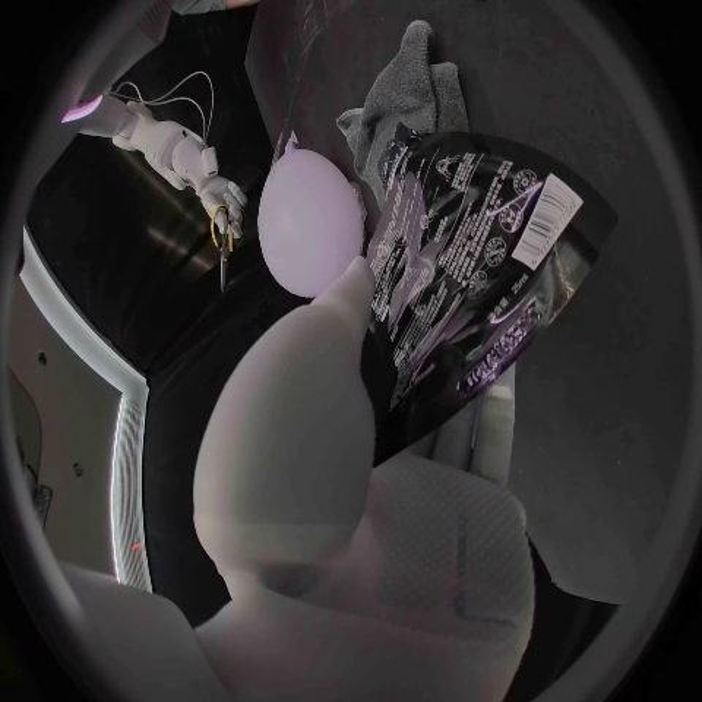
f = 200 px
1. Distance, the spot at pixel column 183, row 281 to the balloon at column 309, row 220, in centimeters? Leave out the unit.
140.9
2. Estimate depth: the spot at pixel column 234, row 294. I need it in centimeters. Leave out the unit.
125.7
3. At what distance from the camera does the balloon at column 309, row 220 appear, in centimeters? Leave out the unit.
22.1
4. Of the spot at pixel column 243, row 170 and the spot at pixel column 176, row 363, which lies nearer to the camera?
spot at pixel column 243, row 170
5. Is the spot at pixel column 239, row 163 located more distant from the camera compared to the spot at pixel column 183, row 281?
Nope
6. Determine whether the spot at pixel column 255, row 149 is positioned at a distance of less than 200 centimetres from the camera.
Yep
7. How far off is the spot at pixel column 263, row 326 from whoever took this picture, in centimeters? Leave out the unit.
104.6
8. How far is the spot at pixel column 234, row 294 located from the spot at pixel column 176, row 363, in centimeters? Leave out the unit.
63.3
